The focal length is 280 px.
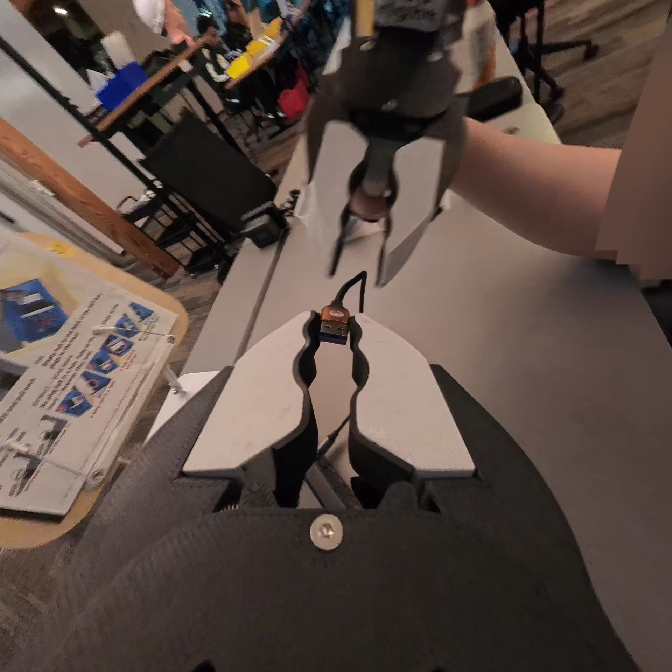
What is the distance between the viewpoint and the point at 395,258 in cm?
16.2

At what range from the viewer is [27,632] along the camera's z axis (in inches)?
53.02

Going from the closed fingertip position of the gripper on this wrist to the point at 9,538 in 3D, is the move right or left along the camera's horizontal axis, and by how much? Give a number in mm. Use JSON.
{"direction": "left", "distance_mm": 333}

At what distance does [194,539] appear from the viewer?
0.161 ft

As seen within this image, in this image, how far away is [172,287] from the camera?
2.804 metres

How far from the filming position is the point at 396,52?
16.9cm

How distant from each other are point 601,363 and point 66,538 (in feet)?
8.028

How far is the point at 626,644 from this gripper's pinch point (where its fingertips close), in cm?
30.4

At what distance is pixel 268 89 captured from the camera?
12.175 feet

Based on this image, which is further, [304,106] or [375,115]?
[304,106]

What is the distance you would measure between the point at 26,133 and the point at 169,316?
5.320 m

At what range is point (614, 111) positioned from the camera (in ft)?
4.586

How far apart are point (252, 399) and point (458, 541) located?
0.058 meters

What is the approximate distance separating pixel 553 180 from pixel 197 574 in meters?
0.353

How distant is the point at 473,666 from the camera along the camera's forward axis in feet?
0.121

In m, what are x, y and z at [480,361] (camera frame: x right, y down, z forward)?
(0.176, 0.031, 0.344)

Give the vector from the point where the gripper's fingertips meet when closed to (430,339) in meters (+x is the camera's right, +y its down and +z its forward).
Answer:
(0.132, 0.014, 0.247)

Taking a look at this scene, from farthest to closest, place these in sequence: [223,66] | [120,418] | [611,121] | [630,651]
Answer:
[223,66], [611,121], [120,418], [630,651]

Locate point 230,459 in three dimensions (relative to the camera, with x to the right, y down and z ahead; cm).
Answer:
(-2.5, 2.9, 6.6)

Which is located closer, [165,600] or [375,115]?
[165,600]

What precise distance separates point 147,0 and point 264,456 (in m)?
4.096

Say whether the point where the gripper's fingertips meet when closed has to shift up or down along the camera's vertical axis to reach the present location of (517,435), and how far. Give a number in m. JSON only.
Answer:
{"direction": "down", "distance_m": 0.111}

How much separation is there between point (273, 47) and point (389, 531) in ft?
15.281

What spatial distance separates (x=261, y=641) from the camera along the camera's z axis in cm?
3.9

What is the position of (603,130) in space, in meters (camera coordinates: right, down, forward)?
(1.303, -1.000, 1.371)

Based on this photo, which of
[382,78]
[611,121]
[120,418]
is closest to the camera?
[382,78]

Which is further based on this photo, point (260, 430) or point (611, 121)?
point (611, 121)
